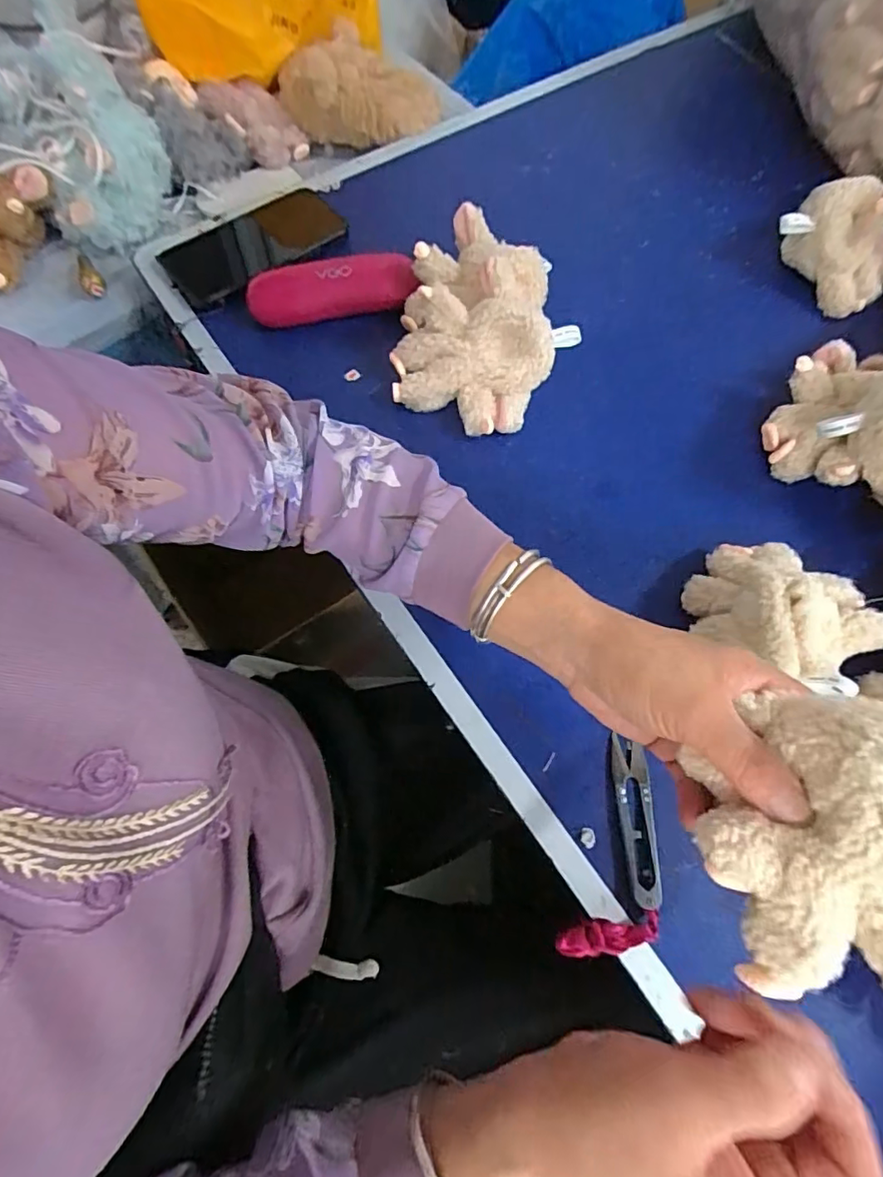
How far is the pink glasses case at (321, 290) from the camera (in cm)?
48.1
